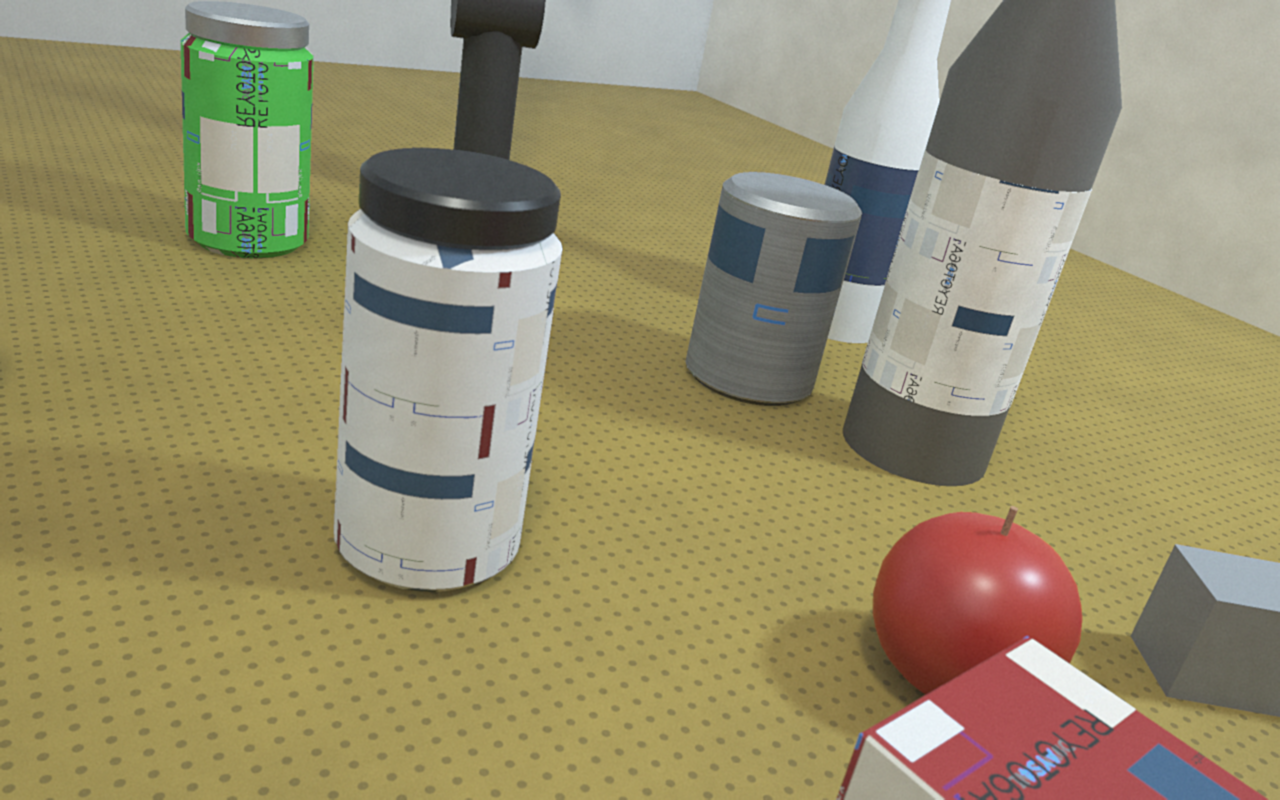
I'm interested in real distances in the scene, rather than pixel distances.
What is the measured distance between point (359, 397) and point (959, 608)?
20.4 cm

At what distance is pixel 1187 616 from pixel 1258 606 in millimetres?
24

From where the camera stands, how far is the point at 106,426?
0.417 m

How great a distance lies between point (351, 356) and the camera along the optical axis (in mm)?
325

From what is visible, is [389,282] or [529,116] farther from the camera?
[529,116]

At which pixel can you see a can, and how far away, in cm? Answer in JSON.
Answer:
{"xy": [770, 287], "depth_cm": 51.1}

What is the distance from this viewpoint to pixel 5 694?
28.5cm

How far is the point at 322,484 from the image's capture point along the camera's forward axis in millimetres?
406

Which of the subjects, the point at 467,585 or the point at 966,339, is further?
the point at 966,339

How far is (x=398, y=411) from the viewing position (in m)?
0.320

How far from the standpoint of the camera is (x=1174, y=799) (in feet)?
0.738

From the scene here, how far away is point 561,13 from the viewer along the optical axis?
1.321 meters

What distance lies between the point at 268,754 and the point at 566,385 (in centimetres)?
27.4

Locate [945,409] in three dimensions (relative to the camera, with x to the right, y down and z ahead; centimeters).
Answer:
(14.5, 0.5, 47.9)

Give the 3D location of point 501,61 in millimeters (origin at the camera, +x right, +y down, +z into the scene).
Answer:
(-96, -234, 696)

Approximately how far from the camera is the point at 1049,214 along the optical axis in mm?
438

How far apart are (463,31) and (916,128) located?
1.016 ft

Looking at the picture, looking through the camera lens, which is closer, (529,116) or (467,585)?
(467,585)
